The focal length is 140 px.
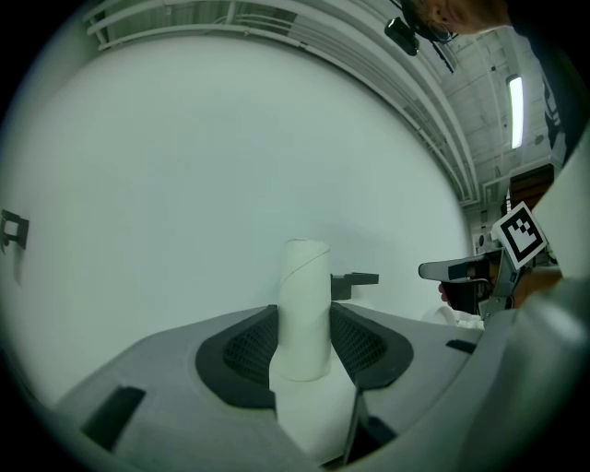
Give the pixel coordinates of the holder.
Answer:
(355,277)

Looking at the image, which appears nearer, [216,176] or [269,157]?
[216,176]

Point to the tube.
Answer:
(303, 314)

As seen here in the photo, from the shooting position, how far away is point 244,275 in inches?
10.20

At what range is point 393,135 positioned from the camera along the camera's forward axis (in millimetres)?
730

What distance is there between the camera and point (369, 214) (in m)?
0.434

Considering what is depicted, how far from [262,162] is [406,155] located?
1.009 meters

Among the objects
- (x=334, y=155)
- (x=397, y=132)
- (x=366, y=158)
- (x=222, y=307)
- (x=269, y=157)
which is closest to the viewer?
(x=222, y=307)

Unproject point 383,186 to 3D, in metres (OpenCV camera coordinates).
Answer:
(0.355, -0.204, 0.509)

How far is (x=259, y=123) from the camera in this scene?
1.081 feet

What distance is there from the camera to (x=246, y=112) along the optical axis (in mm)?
319

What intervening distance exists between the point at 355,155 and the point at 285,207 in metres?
0.379

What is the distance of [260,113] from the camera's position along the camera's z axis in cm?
33.7

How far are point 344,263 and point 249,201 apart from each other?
282 mm

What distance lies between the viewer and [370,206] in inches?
17.46

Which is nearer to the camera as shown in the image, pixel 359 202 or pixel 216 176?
pixel 216 176

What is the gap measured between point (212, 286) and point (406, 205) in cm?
80.7

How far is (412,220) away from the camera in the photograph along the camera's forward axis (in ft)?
1.893

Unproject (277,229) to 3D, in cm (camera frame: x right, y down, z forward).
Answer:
(-4.5, -1.4, 30.2)
